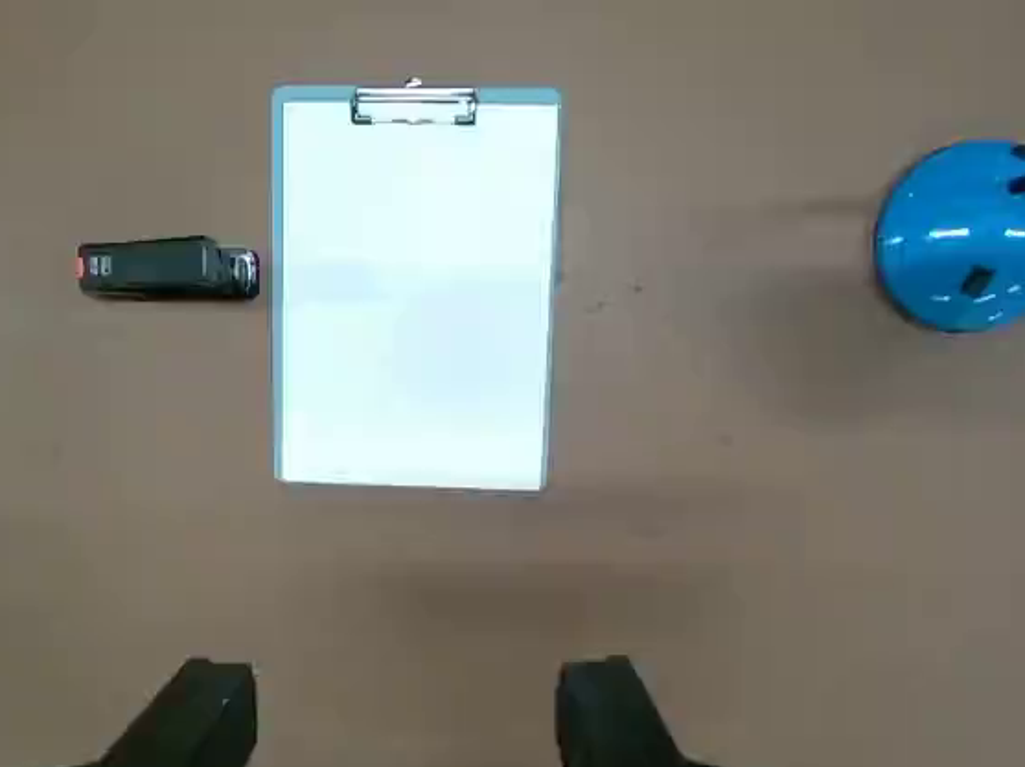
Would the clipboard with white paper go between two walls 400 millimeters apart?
yes
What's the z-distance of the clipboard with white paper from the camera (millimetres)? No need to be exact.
550 millimeters
